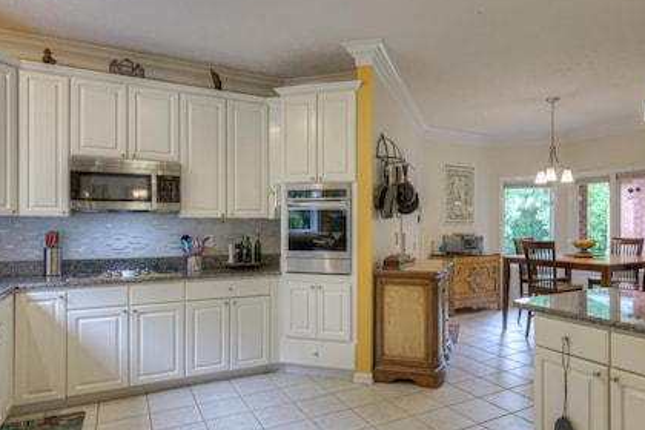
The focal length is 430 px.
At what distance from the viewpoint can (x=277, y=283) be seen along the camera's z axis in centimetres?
365

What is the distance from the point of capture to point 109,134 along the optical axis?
11.3 feet

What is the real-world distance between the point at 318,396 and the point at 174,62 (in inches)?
120

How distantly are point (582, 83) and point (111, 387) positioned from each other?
4854 millimetres

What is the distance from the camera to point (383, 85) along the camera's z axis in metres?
3.74

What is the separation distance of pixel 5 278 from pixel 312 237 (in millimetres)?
2231

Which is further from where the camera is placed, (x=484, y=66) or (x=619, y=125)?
(x=619, y=125)

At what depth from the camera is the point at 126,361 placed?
3192mm

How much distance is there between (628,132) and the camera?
5.27m

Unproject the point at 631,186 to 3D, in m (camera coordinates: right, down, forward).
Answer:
(4.16, -0.38, 5.32)

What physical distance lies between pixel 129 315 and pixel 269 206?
139 centimetres

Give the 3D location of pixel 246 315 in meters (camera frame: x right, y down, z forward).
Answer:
(-0.61, 0.84, 3.56)

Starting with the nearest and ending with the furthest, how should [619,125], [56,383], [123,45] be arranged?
[56,383] < [123,45] < [619,125]

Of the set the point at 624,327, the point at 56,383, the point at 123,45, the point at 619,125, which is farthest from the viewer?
the point at 619,125

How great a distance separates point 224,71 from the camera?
408 centimetres

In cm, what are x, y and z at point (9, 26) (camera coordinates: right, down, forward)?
(-223, -135, 338)

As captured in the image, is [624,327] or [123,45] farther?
[123,45]

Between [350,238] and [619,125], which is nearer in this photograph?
[350,238]

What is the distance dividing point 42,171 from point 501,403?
3.71m

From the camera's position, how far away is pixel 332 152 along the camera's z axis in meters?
3.50

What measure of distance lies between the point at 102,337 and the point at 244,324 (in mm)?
1001

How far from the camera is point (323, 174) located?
3.53 meters

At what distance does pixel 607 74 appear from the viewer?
3.71m
